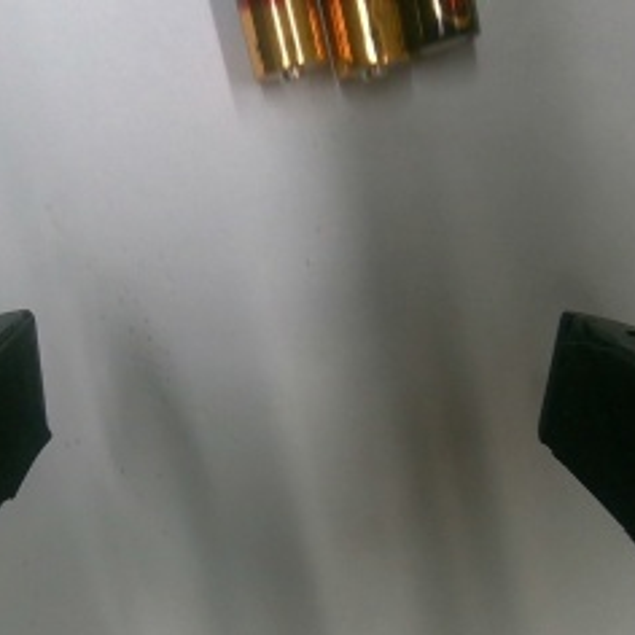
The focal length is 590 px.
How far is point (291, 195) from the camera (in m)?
0.12
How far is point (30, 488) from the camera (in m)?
0.13
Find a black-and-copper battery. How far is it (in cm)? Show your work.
Position in the image: (278, 60)
Edges: (250, 42), (321, 29)
Size in the image = √((321 − 250)² + (42 − 29)²) = 72 px
Actual size ≈ 1.3 cm
Distance = focal length × actual size / size in the image = 590 × 1.3 / 72 = 10.7 cm
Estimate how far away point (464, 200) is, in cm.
12.5
